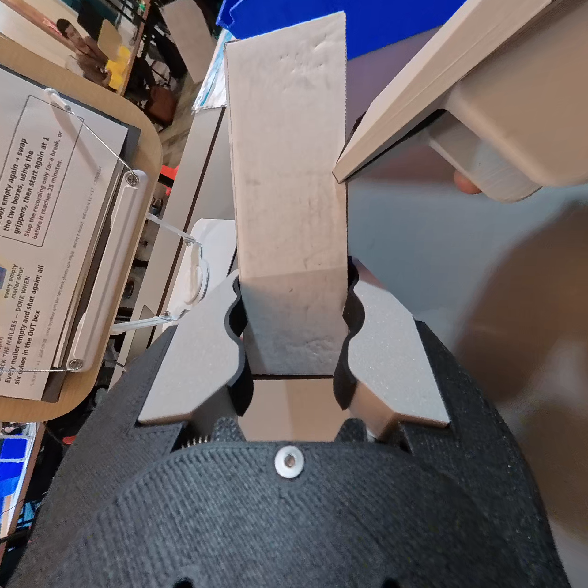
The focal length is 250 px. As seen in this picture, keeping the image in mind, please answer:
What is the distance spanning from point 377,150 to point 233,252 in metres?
0.28

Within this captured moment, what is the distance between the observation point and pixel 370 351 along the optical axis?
0.265ft

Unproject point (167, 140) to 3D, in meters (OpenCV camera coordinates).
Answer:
(-1.815, -2.212, 3.553)

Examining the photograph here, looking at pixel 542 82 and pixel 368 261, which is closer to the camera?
pixel 542 82

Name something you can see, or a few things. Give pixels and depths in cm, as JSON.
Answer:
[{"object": "wooden board", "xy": [149, 138], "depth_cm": 25.5}, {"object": "white cardboard mailer box", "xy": [286, 159], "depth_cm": 10.5}, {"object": "blue bin", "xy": [382, 22], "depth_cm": 22.1}]

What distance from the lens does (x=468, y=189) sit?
0.11 meters

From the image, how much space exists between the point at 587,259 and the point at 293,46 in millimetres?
172

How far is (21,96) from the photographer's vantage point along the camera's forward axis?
0.702ft

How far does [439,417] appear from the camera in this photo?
0.204 feet

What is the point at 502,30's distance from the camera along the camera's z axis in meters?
0.06

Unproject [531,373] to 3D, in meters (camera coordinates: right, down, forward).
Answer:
(0.126, 0.042, 0.131)

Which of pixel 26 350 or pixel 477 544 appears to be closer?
pixel 477 544

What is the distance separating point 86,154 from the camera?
23.3cm

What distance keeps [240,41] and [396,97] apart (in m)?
0.07

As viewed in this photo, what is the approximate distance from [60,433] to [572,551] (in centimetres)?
220.6

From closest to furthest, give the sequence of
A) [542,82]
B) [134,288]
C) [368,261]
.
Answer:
[542,82] → [368,261] → [134,288]

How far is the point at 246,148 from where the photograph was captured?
10.6 cm

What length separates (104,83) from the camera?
127.58 inches
